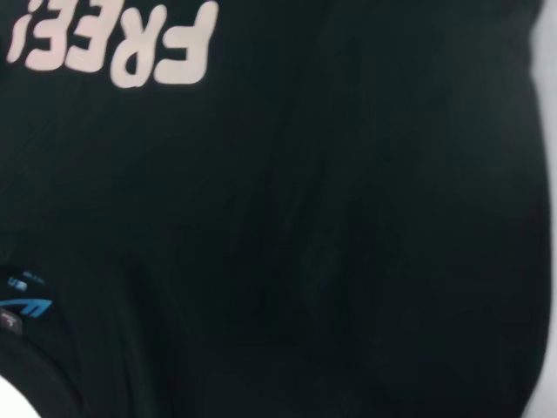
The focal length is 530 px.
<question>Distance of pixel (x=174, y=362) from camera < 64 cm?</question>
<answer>Yes</answer>
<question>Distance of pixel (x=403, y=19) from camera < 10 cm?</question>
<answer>No</answer>
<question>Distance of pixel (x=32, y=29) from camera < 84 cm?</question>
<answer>Yes</answer>
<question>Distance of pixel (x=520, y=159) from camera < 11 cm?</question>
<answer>No</answer>
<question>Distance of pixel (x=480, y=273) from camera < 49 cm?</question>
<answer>Yes</answer>
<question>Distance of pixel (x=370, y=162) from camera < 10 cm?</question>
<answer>No</answer>
